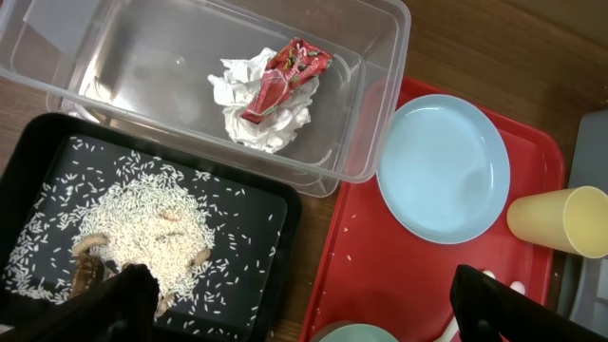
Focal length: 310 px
1. What's the z-distance of the spot at (563, 85) from the camera? Give it in cm.
46.0
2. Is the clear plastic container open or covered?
Open at the top
3. What is the true 3D distance from the rice scraps at (142, 223) to the black tray at (266, 247)? Give it in cm.
13.0
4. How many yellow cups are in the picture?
There is one yellow cup.
5. Find out if the napkin at (265, 136) is farther than 66 centimetres from the camera
True or false?
False.
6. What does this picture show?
A wooden surface holds a black tray scattered with rice-like grains, a clear plastic container with crumpled white paper and a red wrapper, and a red tray with light-coloured dishes and a yellow cup.
